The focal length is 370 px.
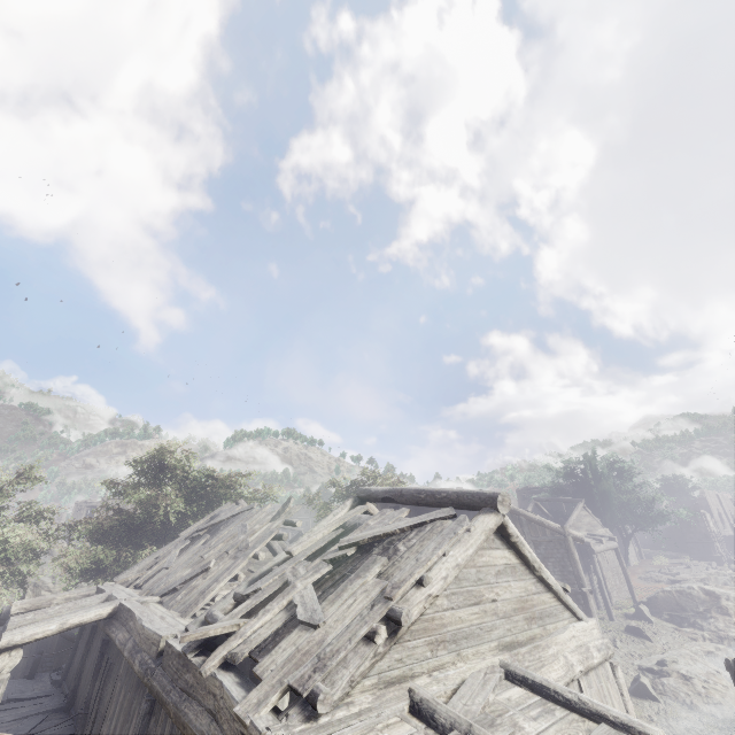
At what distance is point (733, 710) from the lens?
16.8 metres

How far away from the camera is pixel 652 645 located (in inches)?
891

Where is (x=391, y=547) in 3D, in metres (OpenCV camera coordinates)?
(0.46, 3.53, 7.21)

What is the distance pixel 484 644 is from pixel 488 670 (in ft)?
2.28

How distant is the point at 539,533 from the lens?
23.7 meters

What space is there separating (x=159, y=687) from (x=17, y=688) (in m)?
11.9

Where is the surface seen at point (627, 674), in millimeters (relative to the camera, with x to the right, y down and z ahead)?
(13758, 16249, 19438)

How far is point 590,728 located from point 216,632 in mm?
5751

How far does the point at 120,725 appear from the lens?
7555mm

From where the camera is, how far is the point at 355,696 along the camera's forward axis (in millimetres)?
4789

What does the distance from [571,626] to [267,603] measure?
22.9 ft

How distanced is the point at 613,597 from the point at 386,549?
1410 inches

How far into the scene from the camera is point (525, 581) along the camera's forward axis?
308 inches

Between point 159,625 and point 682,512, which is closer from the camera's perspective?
point 159,625

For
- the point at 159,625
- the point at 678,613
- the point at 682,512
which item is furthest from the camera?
the point at 682,512

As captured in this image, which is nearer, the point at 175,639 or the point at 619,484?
the point at 175,639

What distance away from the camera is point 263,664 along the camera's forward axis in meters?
5.13

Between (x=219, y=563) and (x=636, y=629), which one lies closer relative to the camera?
(x=219, y=563)

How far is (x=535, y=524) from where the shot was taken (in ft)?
78.7

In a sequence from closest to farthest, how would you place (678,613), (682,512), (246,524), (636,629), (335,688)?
(335,688) → (246,524) → (636,629) → (678,613) → (682,512)

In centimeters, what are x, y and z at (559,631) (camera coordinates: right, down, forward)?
(428, 586, 817)

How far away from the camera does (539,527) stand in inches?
939

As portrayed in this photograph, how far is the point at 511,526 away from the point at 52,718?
14086 mm
